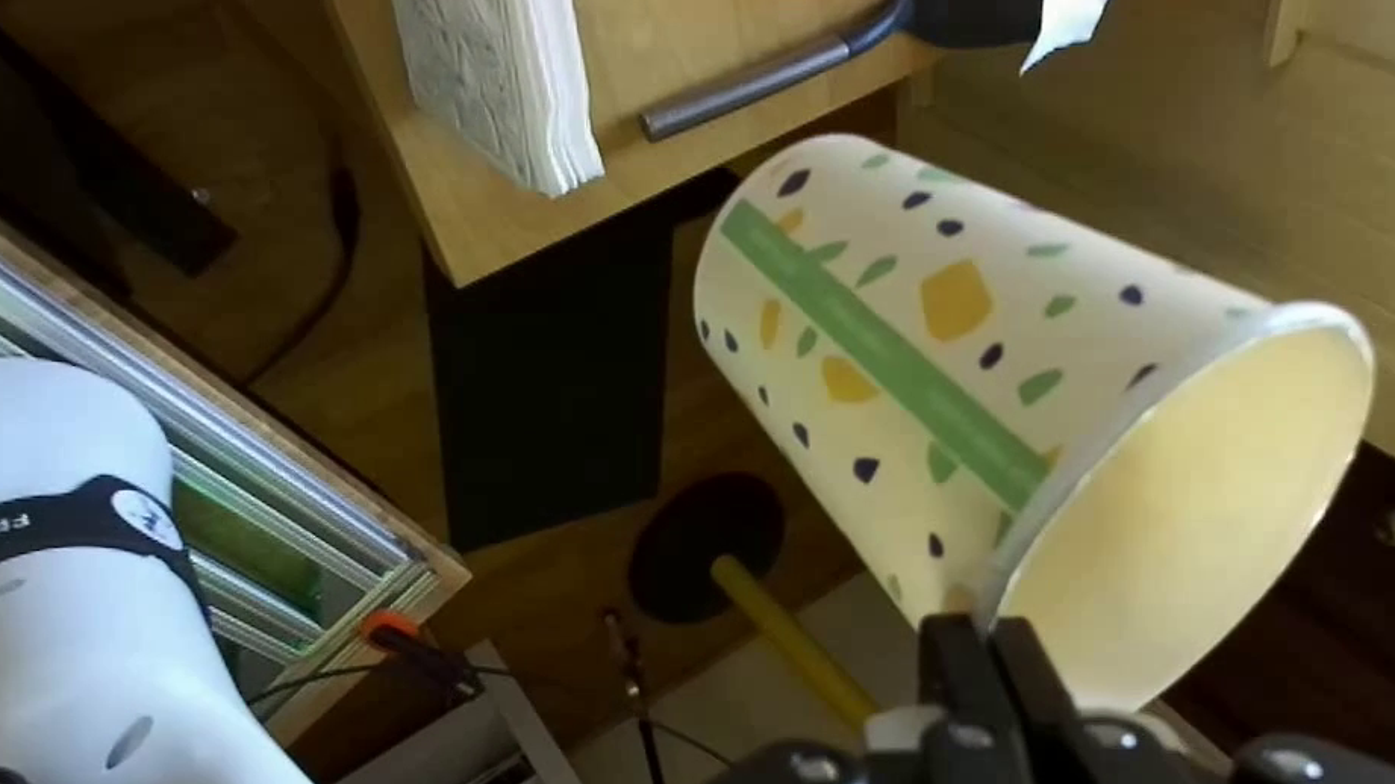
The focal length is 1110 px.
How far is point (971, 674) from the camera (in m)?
0.15
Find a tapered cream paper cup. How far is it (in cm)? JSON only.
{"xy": [1064, 424], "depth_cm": 15.3}
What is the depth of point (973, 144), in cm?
169.6
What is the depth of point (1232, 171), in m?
1.35
